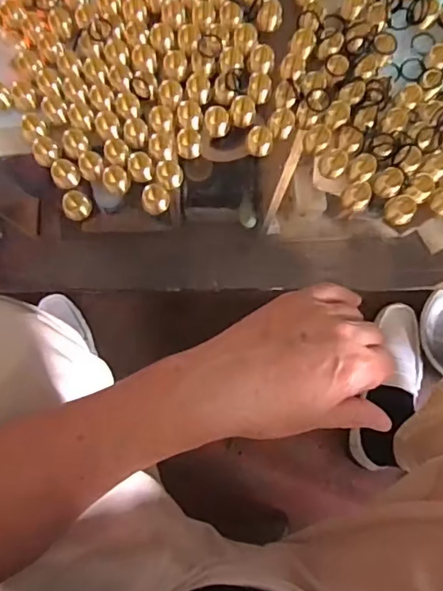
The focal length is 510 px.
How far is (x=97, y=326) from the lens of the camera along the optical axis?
86.0cm

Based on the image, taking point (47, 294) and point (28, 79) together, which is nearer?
point (28, 79)

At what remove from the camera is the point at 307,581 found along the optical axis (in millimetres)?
487

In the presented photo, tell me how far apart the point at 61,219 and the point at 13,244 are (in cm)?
9.3

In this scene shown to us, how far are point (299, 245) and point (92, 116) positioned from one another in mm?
544

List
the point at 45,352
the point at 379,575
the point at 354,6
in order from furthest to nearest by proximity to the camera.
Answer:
the point at 379,575
the point at 354,6
the point at 45,352

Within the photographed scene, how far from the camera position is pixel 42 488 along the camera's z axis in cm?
30.1

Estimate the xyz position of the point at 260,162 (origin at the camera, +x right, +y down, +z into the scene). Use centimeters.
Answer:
(5.9, -20.7, 80.0)

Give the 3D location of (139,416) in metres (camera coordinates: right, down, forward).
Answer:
(-0.049, 0.072, 0.298)

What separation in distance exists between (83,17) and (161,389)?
11.98 inches

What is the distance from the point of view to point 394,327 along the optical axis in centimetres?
83.6

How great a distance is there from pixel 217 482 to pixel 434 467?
1.396ft

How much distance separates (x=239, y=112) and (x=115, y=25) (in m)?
0.120

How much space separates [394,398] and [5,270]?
0.669 meters

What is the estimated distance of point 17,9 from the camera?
15.82 inches

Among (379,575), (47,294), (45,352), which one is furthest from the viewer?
(47,294)

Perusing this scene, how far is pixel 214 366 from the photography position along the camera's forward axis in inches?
11.95

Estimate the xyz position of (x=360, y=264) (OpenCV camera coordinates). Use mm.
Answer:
(239, -52, 898)

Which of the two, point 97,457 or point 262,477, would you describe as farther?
point 262,477

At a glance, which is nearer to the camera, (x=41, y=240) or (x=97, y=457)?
(x=97, y=457)

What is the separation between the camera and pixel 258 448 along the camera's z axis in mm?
839

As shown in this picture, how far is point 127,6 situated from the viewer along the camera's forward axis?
0.406 m

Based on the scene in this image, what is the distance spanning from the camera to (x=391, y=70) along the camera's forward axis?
1.355 ft
